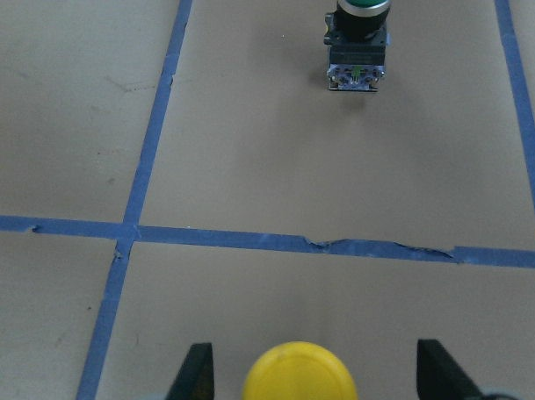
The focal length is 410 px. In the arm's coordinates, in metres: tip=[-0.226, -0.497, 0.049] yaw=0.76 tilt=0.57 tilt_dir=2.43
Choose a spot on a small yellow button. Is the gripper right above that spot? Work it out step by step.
Small yellow button: at (297, 382)
Spot straight below the gripper: (313, 364)
Gap right in the image: about -0.008 m
Gap up in the image: about -0.007 m
Image right, in the arm's axes = (cos(yaw), sin(yaw)) = (cos(0.76), sin(0.76)) = (0.725, 0.689)
Image up, in the arm's axes = (-sin(yaw), cos(yaw)) = (-0.689, 0.725)
Move = gap right * image right + gap up * image up = -0.008 * (0.725, 0.689) + (-0.007) * (-0.689, 0.725) = (-0.001, -0.011) m
New position = tip + move = (-0.226, -0.497) + (-0.001, -0.011) = (-0.227, -0.508) m
Length of the move = sqrt((-0.001)^2 + (-0.011)^2) = 0.011 m
Lined up (within 0.02 m)? 0.011 < 0.02, so yes
